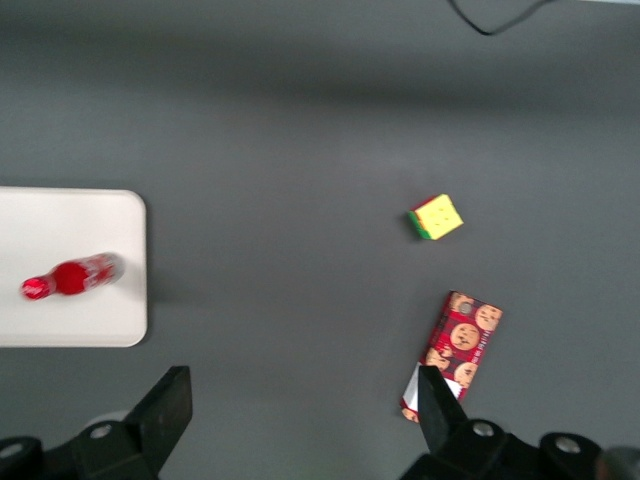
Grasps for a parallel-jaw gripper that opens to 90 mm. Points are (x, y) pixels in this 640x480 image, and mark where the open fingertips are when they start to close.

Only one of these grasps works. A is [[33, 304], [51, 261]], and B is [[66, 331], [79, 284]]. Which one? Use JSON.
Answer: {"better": "A", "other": "misses"}

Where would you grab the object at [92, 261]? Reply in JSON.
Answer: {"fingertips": [[50, 265], [63, 299]]}

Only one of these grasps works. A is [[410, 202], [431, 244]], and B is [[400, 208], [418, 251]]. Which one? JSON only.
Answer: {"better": "A", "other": "slips"}

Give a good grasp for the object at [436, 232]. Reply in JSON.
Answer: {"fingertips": [[427, 241], [438, 192]]}

